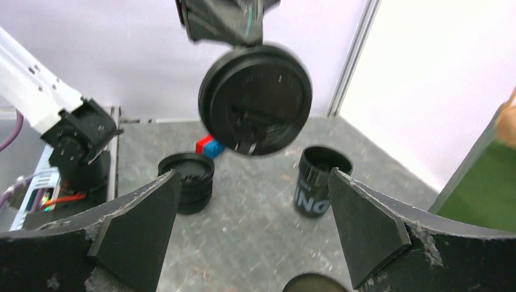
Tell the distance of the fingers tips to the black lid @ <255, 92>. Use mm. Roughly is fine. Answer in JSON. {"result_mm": 63}
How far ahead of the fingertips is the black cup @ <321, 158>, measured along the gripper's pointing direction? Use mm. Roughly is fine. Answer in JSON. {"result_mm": 214}
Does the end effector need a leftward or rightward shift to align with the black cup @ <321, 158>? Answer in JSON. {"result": "right"}
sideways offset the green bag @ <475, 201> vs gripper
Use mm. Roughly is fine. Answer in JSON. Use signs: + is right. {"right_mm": 238}
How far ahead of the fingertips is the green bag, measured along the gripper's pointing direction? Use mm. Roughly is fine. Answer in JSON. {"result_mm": 51}
